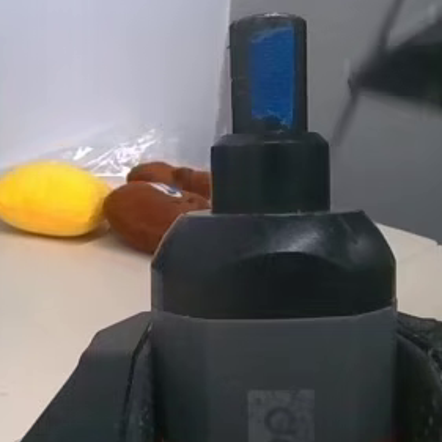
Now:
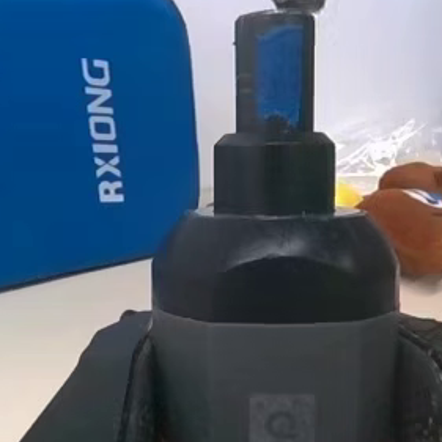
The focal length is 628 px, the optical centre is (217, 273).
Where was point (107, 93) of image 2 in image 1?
out of view
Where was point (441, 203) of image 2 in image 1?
[178, 194]
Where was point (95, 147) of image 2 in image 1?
out of view
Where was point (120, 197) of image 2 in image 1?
out of view
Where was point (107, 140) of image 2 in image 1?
out of view
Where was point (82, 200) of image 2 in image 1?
out of view
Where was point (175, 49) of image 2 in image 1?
out of view
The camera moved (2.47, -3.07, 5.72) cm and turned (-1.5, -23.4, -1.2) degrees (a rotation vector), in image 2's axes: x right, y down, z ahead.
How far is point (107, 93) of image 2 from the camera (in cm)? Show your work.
In image 1: out of view, so can't triangulate
Depth: about 42.1 cm
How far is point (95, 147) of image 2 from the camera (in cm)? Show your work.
In image 1: out of view, so can't triangulate
Depth: about 42.9 cm
